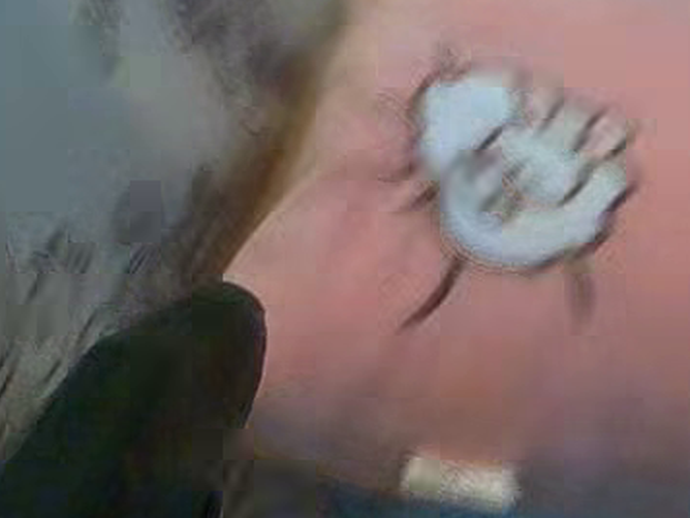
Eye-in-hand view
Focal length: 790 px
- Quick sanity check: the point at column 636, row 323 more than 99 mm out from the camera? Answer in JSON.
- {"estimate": true}
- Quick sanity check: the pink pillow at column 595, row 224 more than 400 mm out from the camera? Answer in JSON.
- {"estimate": false}
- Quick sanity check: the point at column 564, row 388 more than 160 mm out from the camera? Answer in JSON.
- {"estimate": true}
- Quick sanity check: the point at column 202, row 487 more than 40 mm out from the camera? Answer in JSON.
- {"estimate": true}
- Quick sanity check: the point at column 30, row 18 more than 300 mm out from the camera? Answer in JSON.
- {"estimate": false}
